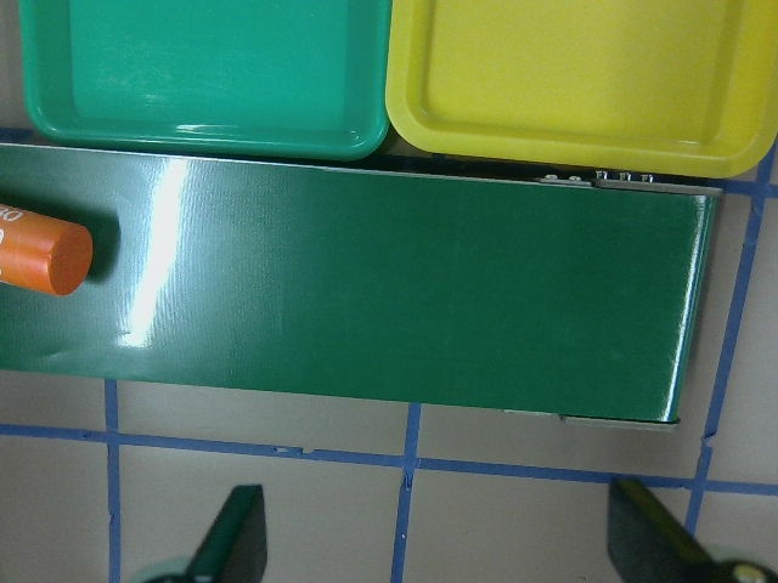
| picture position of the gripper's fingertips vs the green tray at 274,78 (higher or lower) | lower |
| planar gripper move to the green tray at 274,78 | 97 mm to the left; 182 mm up |
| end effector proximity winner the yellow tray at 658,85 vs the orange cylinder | the orange cylinder |
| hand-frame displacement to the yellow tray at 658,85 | 176 mm to the right; 176 mm up; 260 mm forward |
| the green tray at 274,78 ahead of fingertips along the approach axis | 266 mm |
